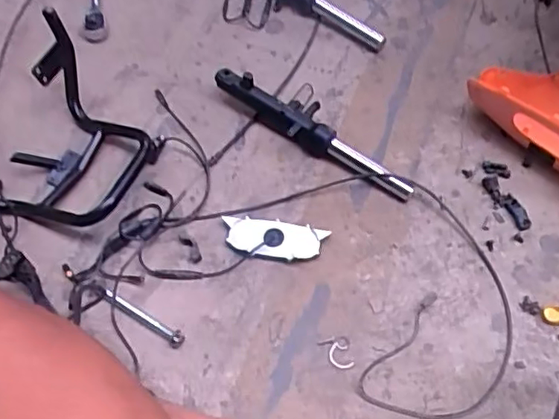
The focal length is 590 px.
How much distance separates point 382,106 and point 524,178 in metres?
0.27

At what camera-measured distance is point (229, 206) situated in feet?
2.97

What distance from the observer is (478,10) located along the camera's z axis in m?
1.18

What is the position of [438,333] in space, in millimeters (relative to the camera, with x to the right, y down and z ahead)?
(216, 169, 783)

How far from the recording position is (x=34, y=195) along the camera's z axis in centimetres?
91.4

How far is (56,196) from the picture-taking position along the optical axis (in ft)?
3.04

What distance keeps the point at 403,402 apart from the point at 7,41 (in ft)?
2.81

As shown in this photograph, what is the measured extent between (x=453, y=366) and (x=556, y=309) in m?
0.17

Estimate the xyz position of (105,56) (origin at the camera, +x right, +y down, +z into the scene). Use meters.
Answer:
(-0.309, -0.273, 1.079)

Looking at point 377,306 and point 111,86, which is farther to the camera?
point 111,86

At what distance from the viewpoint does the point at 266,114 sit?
0.99 metres

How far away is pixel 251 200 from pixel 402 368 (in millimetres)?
340

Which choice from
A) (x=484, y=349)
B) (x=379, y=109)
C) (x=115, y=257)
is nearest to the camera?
(x=484, y=349)

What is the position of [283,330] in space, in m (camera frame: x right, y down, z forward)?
(0.007, 0.164, 0.797)

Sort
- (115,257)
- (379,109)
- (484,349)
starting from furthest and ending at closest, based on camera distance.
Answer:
1. (379,109)
2. (115,257)
3. (484,349)

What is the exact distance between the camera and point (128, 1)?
3.655 feet

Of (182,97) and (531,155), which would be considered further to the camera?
(182,97)

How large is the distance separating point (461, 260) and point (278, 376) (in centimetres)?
31.5

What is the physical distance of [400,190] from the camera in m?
0.90

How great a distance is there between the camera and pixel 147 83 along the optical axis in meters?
1.04

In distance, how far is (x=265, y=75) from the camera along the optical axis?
1.09m

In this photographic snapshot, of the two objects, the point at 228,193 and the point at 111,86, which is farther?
the point at 111,86

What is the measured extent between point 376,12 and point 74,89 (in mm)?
611
